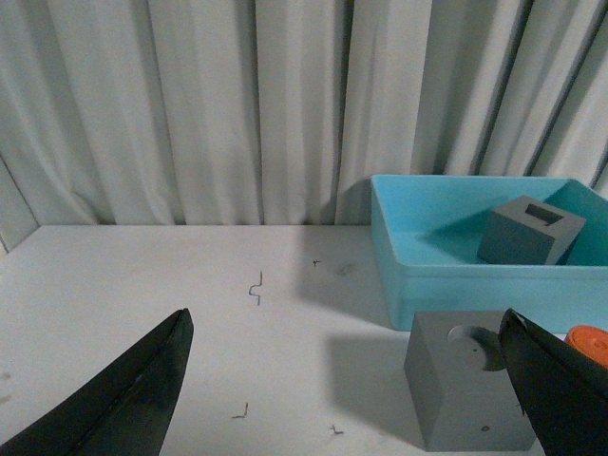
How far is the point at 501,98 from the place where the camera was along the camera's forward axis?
54.6 cm

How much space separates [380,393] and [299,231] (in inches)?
12.58

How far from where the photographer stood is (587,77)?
513mm

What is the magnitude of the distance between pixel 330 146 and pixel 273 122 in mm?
92

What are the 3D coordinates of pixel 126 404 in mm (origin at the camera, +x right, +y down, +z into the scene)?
(-33, 32, 70)

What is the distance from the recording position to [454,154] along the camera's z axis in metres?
0.578

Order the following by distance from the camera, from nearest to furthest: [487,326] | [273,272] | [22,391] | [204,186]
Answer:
[487,326] → [22,391] → [273,272] → [204,186]

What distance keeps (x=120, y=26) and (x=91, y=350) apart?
0.397m

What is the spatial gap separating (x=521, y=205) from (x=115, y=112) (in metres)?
0.589

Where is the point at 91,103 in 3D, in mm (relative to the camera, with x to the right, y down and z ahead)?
(-292, -180, 518)

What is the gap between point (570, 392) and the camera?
0.076 meters

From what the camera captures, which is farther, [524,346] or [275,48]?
[275,48]

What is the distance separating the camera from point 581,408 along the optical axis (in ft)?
0.242

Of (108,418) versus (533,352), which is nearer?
(108,418)

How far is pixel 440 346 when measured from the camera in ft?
1.049

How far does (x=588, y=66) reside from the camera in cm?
50.8

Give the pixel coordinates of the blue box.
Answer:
[446,275]

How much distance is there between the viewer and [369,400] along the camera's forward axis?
0.370 meters
